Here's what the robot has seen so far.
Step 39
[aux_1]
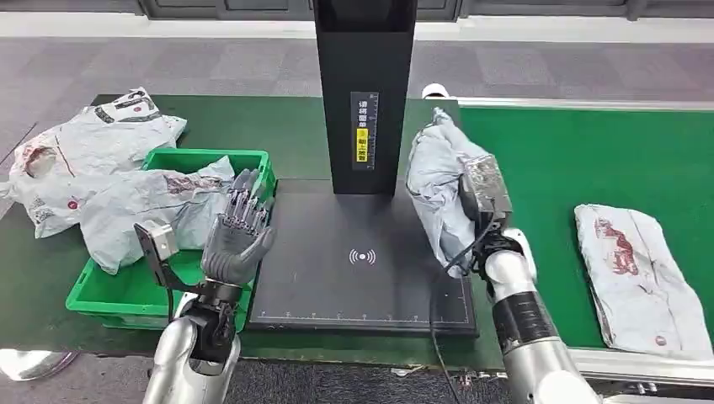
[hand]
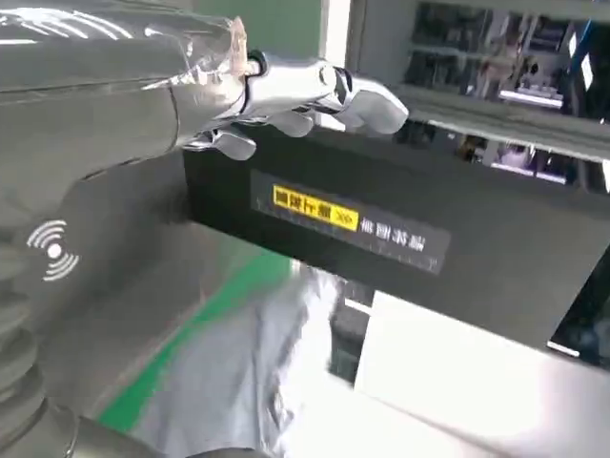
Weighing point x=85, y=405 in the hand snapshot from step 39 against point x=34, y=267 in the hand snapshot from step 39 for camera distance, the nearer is point x=34, y=267 in the hand snapshot from step 39.
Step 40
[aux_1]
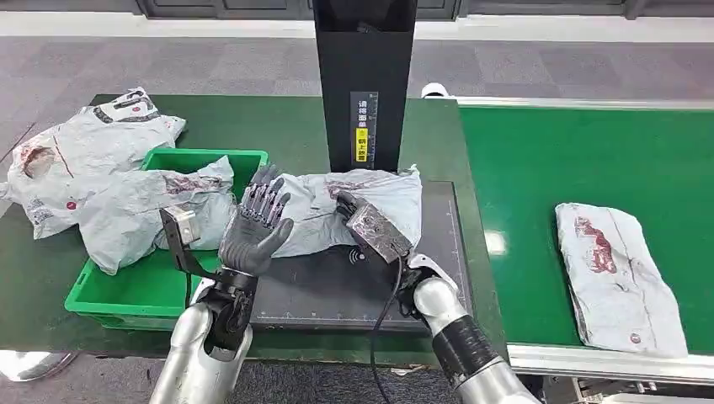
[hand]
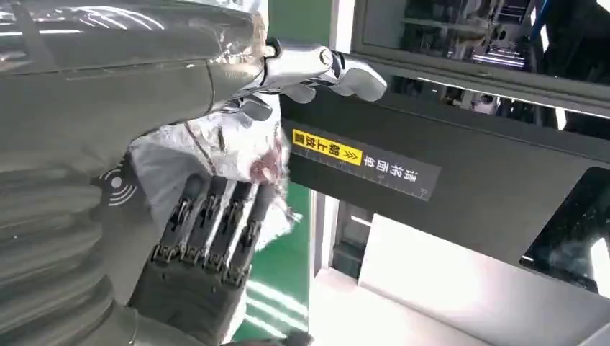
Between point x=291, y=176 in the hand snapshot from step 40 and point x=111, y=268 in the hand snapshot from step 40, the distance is 254 millimeters.
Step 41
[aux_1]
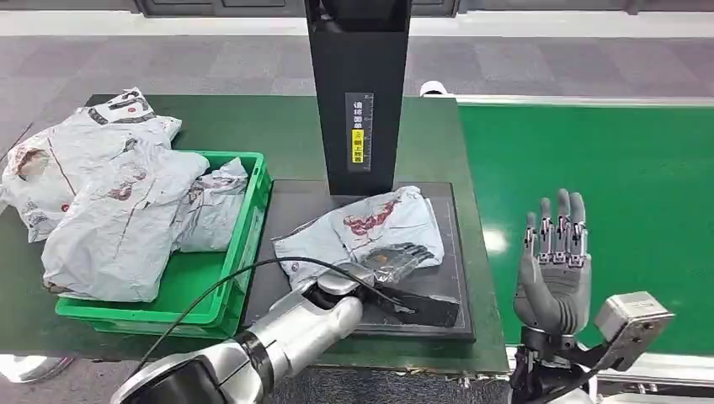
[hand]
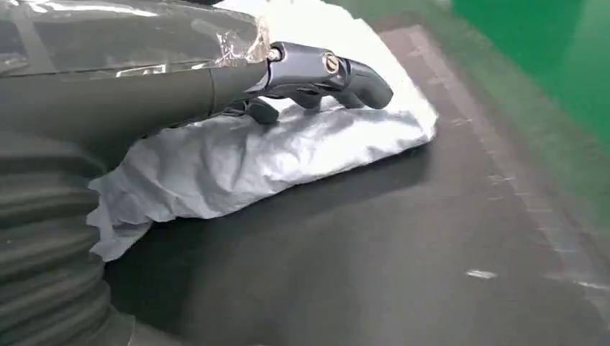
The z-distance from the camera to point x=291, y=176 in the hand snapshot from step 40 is 454 millimeters.
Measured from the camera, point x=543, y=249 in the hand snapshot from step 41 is 151 millimeters away.
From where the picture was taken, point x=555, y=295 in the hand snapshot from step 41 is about 135 millimeters away.
